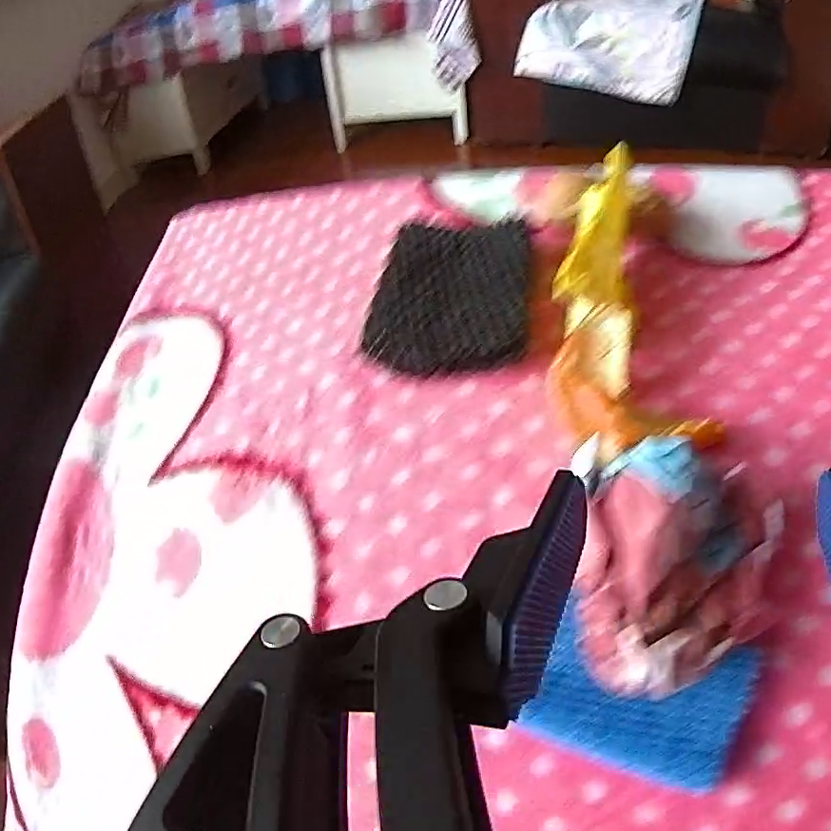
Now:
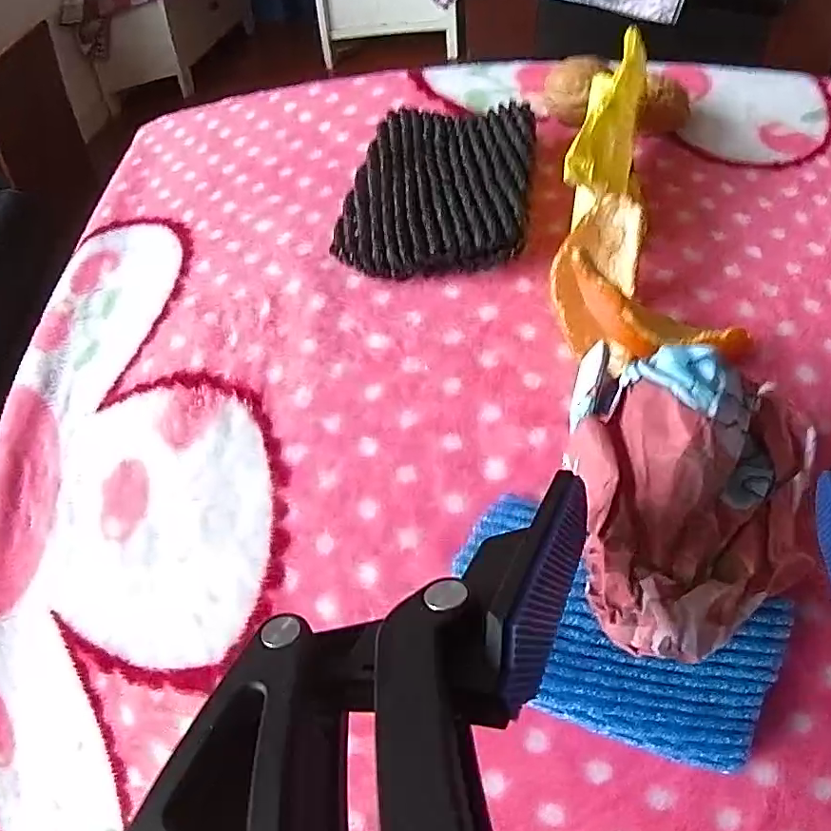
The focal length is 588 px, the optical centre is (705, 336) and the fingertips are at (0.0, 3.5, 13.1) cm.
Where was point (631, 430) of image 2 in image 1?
[617, 510]
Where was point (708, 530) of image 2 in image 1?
[682, 589]
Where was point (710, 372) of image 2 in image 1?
[687, 458]
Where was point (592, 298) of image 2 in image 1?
[586, 397]
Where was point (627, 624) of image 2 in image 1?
[612, 668]
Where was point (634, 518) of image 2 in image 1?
[619, 581]
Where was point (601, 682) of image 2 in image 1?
[591, 719]
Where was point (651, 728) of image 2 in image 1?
[636, 756]
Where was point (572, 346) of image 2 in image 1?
[570, 438]
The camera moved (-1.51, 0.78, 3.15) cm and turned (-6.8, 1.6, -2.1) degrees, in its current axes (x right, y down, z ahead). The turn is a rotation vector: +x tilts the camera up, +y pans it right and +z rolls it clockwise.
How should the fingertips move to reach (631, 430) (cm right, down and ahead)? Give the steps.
Same point in image 1: (617, 510)
Lens distortion: too large to triangulate
Depth ≈ 14.2 cm
Right of the camera = (x - centre x) * depth / focal length = (631 - 705) * 14.2 / 588 = -1.8 cm
Down from the camera = (y - centre y) * depth / focal length = (430 - 336) * 14.2 / 588 = 2.3 cm
From the fingertips = (right, down, depth) - fingertips = (-1.8, 2.3, 14.2) - (0.0, 3.5, 13.1) = (-1.8, -1.2, 1.1) cm
Between the fingers? maybe
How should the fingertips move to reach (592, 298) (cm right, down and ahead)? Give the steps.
Same point in image 1: (586, 397)
Lens distortion: too large to triangulate
Depth ≈ 17.8 cm
Right of the camera = (x - centre x) * depth / focal length = (592 - 705) * 17.8 / 588 = -3.4 cm
Down from the camera = (y - centre y) * depth / focal length = (298 - 336) * 17.8 / 588 = -1.2 cm
From the fingertips = (right, down, depth) - fingertips = (-3.4, -1.2, 17.8) - (0.0, 3.5, 13.1) = (-3.4, -4.7, 4.7) cm
Between the fingers? no
